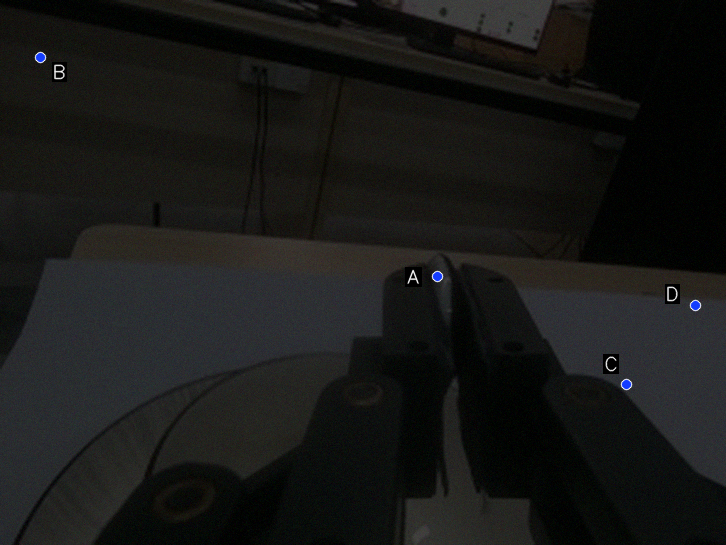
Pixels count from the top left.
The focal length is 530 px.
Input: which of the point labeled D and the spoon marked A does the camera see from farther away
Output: the point labeled D
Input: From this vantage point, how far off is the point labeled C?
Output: 349 mm
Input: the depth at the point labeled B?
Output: 1121 mm
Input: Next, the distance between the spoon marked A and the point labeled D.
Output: 499 mm
